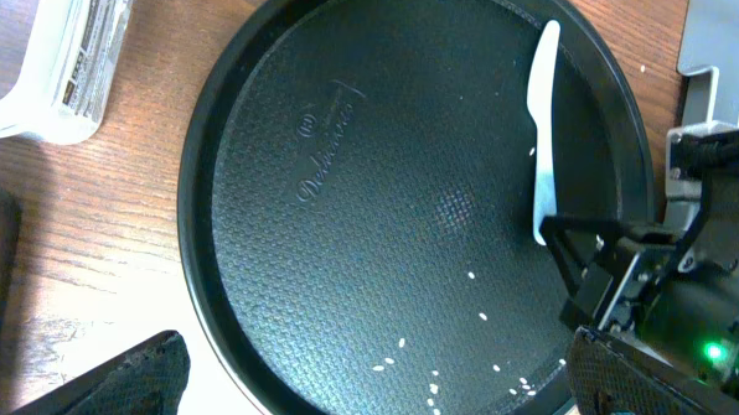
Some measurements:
Operator: How far does the spot at 386,362 lie from the point of view of this shot?
Robot: 27 cm.
Operator: The spot at 211,264 closer than the spot at 527,356? Return a boolean.
Robot: True
Operator: In terms of distance from the camera, does the spot at 626,252 exceed the spot at 693,14? Return a boolean.
Robot: False
Operator: Give me the direct distance from the spot at 460,206 to the spot at 693,14.
Robot: 31 cm.
Operator: From the spot at 527,356, how far is the spot at 594,206?
Robot: 14 cm.
